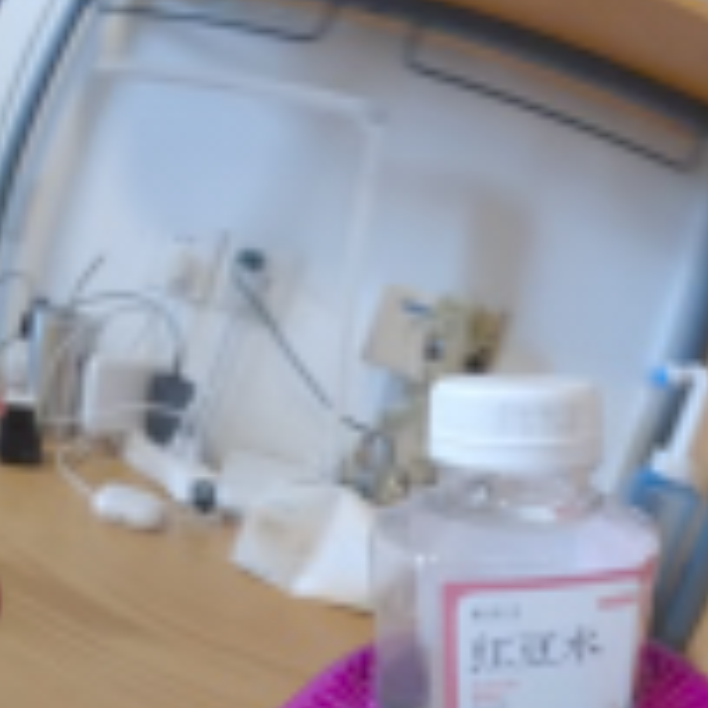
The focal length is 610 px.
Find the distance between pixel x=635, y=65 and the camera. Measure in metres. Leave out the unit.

0.468

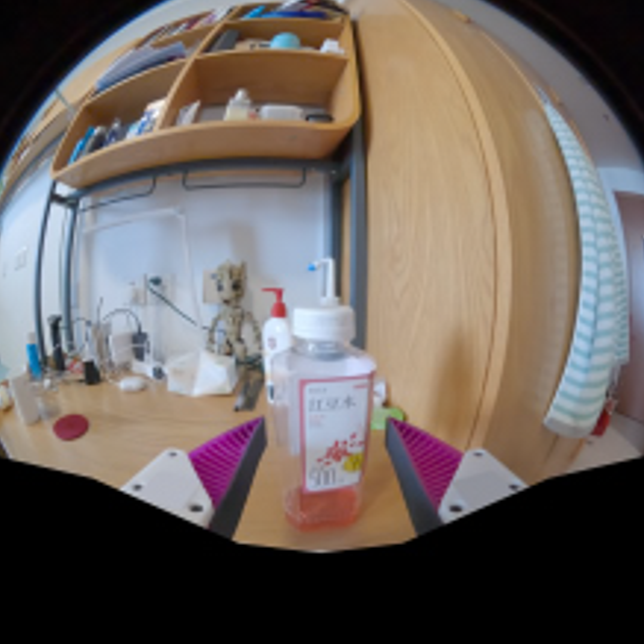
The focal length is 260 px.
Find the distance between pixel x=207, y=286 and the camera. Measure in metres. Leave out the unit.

0.578

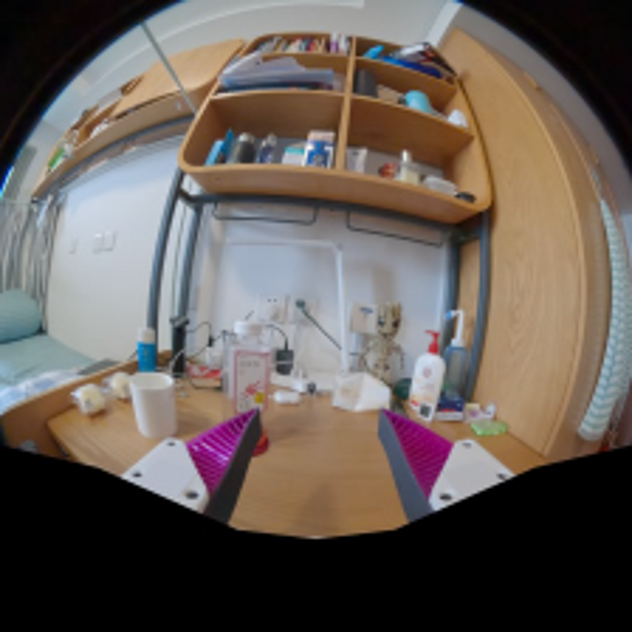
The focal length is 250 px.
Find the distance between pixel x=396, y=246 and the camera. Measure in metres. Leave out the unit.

0.733

